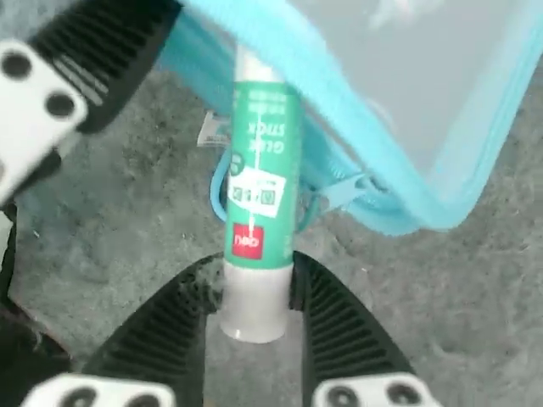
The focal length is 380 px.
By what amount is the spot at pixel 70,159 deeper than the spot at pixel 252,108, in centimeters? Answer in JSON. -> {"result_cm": 12.7}
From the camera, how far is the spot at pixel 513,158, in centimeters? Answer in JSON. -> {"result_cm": 23.9}
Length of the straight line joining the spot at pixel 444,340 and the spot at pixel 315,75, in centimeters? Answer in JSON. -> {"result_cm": 24.2}
